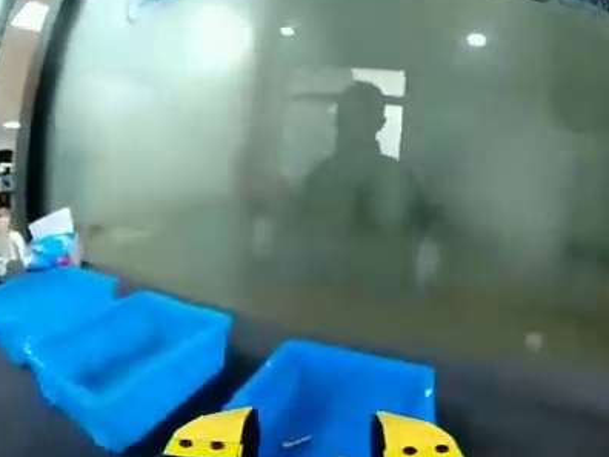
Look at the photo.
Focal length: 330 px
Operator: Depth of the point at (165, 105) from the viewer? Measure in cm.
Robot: 46.1 cm.
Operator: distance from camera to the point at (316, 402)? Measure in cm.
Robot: 23.1 cm.
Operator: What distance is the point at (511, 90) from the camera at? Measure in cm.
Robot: 29.9 cm.
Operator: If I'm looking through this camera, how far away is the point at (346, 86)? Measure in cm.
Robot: 36.7 cm.
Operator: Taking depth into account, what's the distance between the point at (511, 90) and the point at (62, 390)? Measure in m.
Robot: 0.509 m.
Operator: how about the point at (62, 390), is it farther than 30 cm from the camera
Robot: No.
